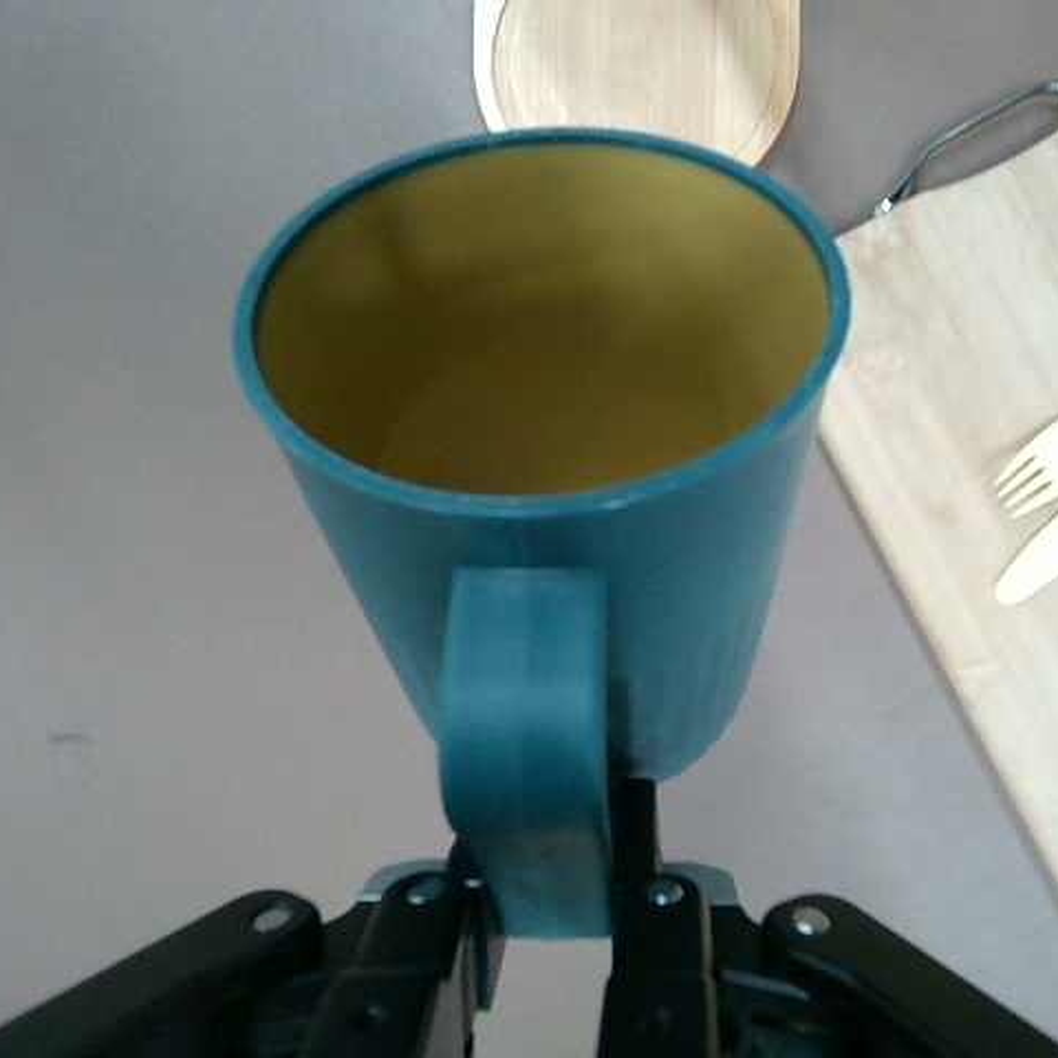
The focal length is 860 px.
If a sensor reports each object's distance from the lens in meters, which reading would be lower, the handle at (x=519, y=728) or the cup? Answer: the handle
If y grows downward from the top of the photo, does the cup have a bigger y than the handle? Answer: no
